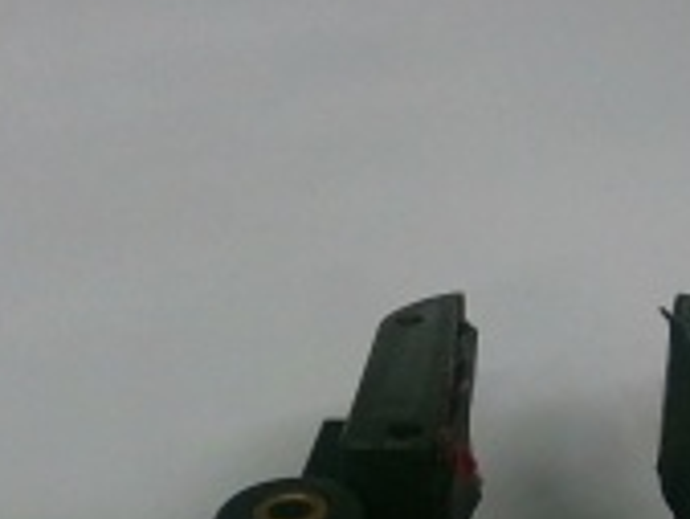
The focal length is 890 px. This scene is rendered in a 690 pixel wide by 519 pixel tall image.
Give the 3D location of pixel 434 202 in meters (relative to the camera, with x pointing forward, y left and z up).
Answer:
(0.165, -0.017, 0.010)

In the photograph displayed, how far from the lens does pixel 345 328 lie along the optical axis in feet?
0.48

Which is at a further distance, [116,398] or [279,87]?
[279,87]

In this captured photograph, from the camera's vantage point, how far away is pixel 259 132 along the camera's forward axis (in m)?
0.19

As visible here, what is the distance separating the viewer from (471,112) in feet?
0.59

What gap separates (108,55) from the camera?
0.21 meters

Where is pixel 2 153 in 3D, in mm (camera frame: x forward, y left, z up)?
(193, 67, 21)

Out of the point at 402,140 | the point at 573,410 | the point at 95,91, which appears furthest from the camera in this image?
the point at 95,91

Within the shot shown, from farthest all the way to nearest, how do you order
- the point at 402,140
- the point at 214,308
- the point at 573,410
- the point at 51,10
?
the point at 51,10 → the point at 402,140 → the point at 214,308 → the point at 573,410

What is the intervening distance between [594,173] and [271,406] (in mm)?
73

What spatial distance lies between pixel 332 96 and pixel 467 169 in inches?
1.44

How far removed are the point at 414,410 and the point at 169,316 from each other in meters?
0.09

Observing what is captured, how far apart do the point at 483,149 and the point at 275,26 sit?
0.211 ft

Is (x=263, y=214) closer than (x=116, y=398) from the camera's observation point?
No

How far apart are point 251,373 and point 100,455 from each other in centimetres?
2.5

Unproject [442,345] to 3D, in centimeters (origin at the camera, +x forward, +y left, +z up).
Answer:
(8.5, -1.0, -0.8)

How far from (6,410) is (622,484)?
9.7 cm

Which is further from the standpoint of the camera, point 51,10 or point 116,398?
point 51,10

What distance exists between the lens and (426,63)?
193 millimetres

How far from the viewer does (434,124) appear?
0.18 metres

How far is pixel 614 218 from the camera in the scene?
0.15 meters

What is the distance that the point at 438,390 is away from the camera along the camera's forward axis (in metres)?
0.08

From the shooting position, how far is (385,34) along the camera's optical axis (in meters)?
0.20
